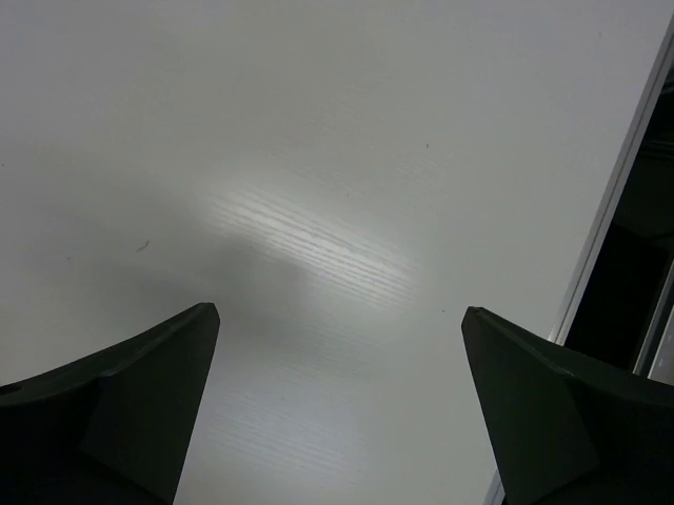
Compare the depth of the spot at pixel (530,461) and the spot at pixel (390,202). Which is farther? the spot at pixel (390,202)
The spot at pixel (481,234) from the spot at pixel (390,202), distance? It's about 9 cm.
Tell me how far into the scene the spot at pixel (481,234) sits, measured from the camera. Around 37 cm.
